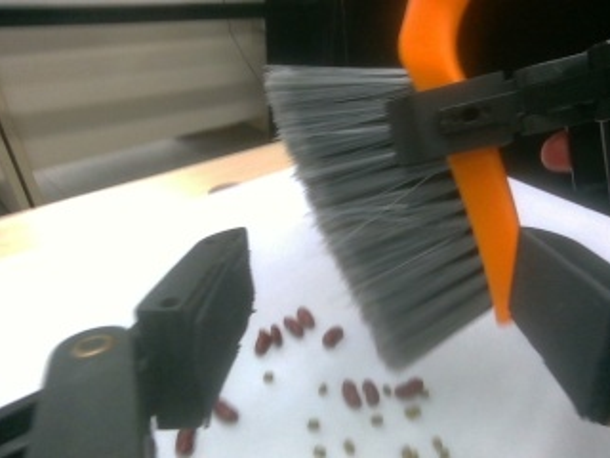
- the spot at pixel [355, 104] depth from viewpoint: 15.8 centimeters
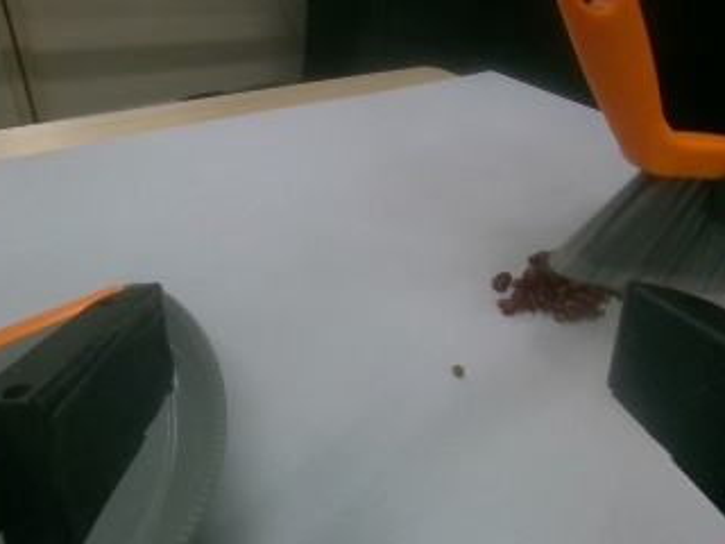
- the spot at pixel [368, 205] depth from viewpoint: 34.5 centimeters
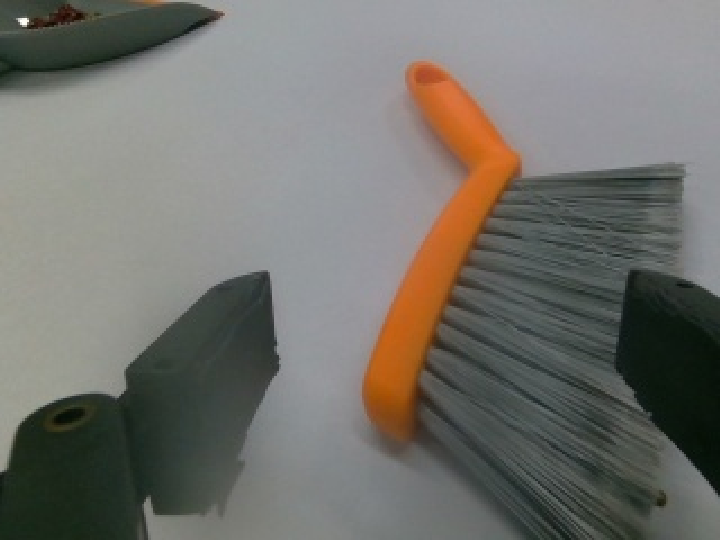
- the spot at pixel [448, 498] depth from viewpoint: 12.3 centimeters
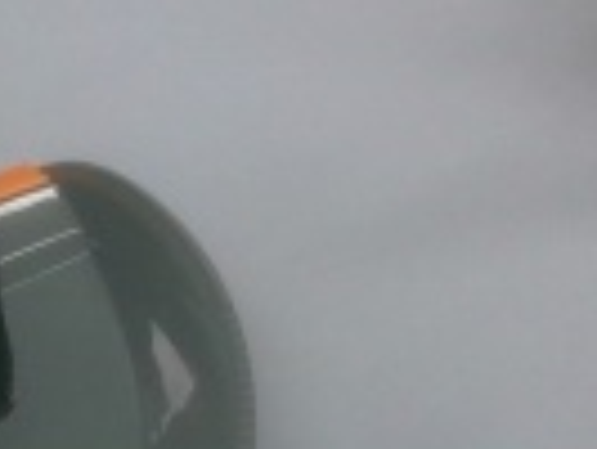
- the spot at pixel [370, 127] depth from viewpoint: 30.0 centimeters
